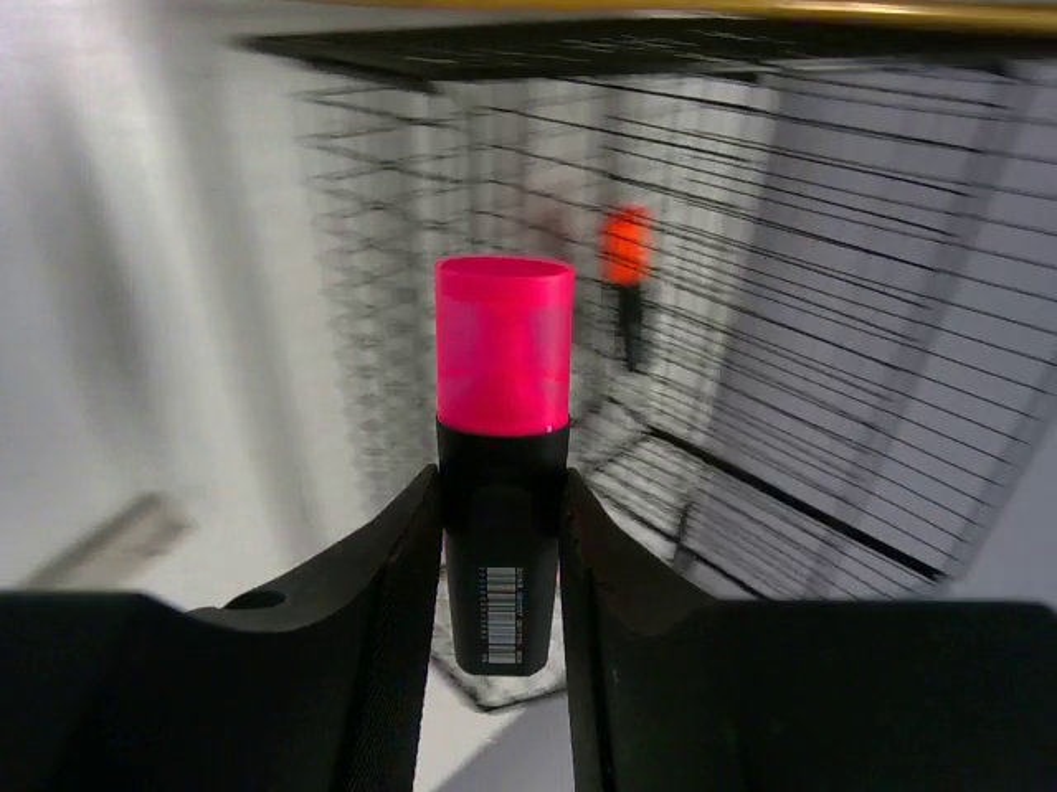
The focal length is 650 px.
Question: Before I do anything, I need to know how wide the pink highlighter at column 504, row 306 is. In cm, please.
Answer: Around 2.6 centimetres, I'd say.

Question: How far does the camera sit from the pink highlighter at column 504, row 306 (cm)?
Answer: The camera is 11.5 centimetres from the pink highlighter at column 504, row 306.

